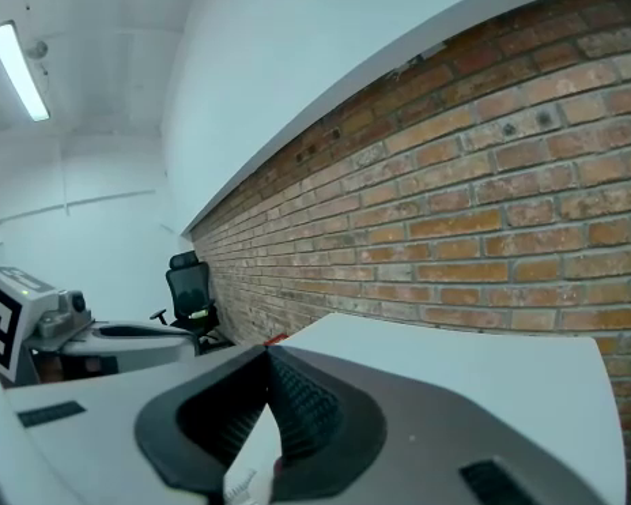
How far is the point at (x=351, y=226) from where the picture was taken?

68.1 cm.

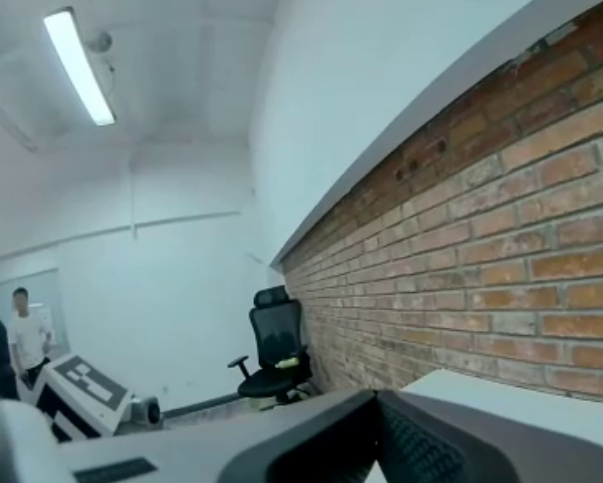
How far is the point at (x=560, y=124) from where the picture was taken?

26.5 cm.

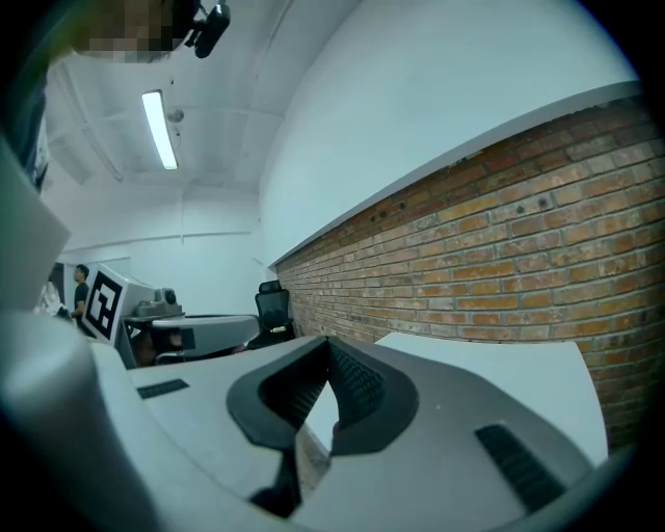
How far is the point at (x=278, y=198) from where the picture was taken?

175.7 cm.

